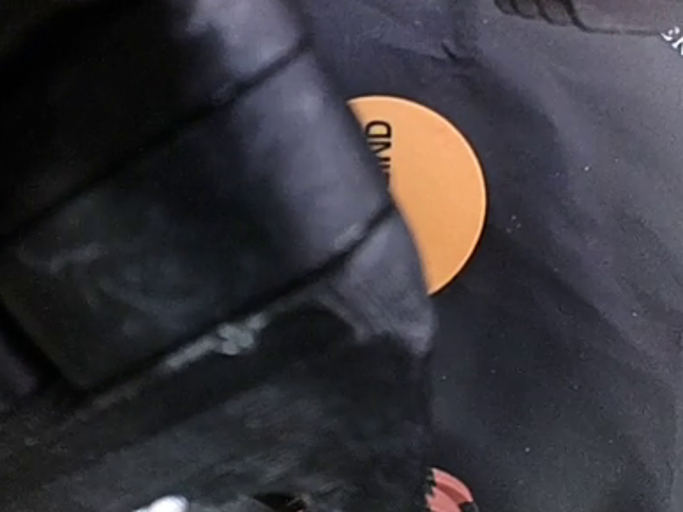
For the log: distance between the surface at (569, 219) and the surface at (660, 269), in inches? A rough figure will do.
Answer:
Around 1 in, point to point.
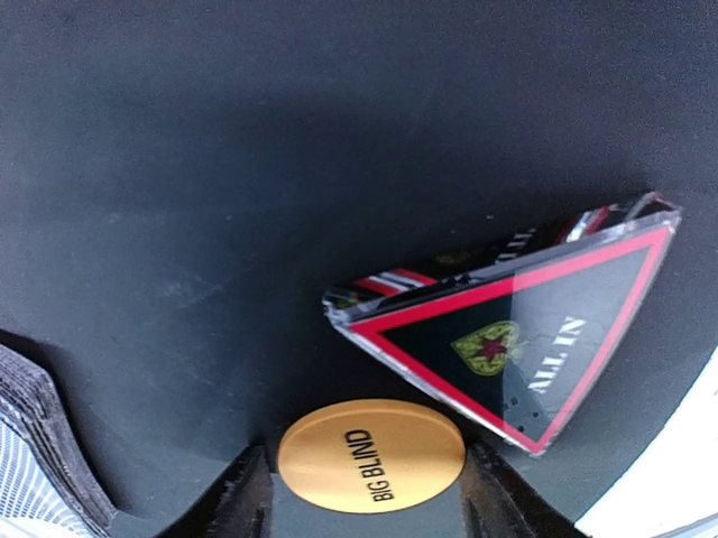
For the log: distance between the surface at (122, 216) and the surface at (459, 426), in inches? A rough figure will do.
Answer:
Around 3 in, point to point.
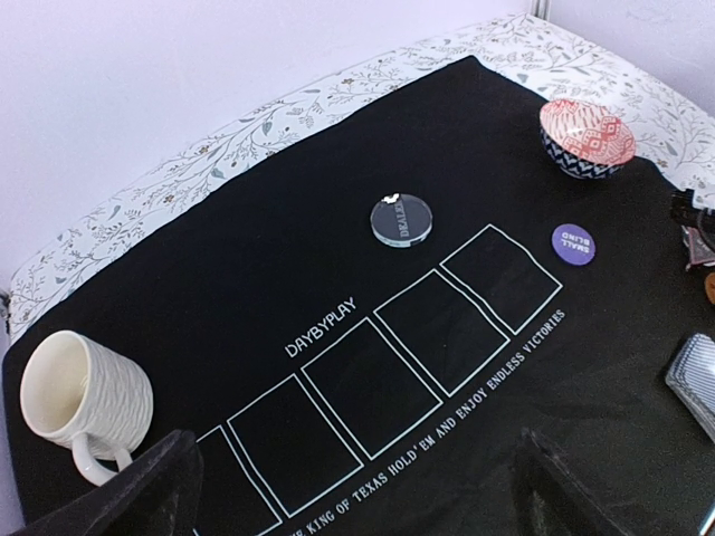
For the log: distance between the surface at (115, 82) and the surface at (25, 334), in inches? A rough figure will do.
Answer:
Around 13 in, point to point.
